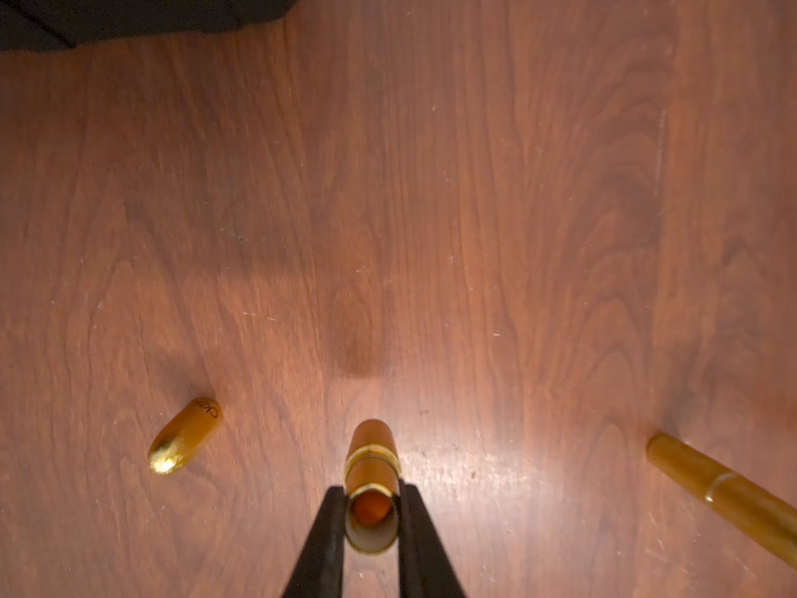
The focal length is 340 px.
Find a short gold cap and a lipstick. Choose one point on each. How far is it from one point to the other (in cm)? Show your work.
Short gold cap: pixel (186, 436), depth ≈ 14.8 cm
Lipstick: pixel (370, 456), depth ≈ 9.7 cm
Offset across the image ≈ 8.2 cm
Depth offset = 14.8 − 9.7 = 5.1 cm
Straight-line distance = √(offset across the image² + depth offset²) = √(8.2² + 5.1²) = 9.7 cm
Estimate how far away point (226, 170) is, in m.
0.160
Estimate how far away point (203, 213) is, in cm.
16.3
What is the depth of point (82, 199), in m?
0.160
